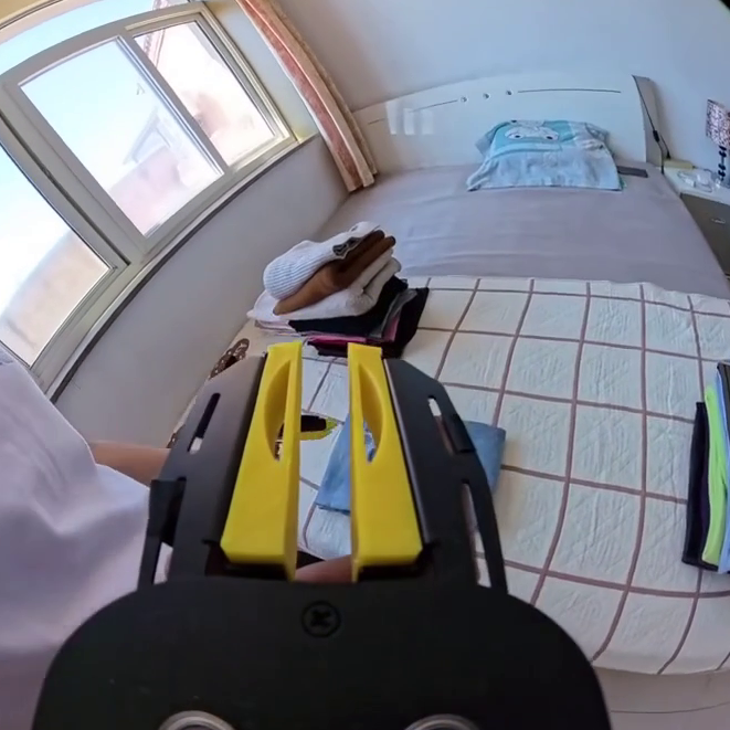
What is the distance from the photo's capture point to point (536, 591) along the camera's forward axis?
520 mm

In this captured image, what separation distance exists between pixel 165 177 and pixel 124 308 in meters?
0.99

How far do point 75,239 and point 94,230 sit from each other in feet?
0.40

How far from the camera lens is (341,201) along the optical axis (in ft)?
8.30

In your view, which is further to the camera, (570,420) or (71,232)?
(71,232)

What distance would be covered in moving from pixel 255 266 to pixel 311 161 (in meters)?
1.12

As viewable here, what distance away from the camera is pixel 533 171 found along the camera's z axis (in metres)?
1.61

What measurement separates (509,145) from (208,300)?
86.79 inches

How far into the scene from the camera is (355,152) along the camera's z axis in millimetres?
2270

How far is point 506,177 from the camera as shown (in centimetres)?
173.7

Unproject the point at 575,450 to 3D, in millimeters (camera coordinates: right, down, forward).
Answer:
(555, 206, 688)

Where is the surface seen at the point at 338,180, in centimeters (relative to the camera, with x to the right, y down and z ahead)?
(-19.8, -163.6, 248.3)

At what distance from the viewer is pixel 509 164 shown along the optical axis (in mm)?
1694

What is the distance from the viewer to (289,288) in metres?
1.10

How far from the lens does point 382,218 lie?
80.45 inches

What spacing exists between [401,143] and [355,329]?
222.5 centimetres

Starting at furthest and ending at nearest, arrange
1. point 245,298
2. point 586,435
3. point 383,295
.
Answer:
point 245,298
point 383,295
point 586,435

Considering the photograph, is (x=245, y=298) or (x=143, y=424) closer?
(x=143, y=424)

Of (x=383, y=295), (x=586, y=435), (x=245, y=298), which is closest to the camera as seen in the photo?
(x=586, y=435)

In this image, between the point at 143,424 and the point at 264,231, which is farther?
the point at 264,231

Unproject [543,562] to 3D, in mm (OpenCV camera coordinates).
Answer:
(424, 435, 555)

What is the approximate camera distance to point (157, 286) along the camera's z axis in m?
1.39

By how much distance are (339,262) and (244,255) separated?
1.17 metres
